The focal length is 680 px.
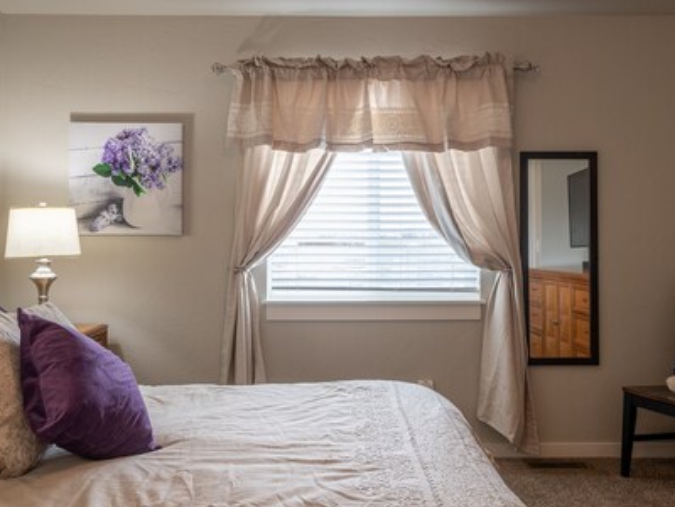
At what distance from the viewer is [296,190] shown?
147 inches

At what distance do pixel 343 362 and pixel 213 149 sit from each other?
1403mm

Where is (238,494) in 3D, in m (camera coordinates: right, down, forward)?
(-0.22, 0.55, 1.57)

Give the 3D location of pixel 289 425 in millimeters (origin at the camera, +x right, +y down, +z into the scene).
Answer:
(-147, 525, 2112)

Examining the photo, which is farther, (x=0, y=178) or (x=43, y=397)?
(x=0, y=178)

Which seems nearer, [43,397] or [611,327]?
[43,397]

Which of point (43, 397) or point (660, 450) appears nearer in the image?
point (43, 397)

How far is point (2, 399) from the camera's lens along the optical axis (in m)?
1.77

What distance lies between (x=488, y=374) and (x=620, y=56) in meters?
1.95

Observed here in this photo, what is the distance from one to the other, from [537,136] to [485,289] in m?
0.92

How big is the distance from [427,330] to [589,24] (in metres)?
1.97

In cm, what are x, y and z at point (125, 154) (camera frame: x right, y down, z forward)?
(-117, -55, 376)

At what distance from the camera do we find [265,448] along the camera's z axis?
6.18 ft

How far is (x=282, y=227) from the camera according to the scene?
373 centimetres

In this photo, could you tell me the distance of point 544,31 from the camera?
3.78 meters

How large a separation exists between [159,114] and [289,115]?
742mm

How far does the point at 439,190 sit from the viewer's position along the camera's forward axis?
371 cm

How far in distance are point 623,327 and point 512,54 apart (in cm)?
167

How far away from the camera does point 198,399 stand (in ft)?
7.94

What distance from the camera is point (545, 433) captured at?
152 inches

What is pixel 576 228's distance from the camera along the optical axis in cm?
381
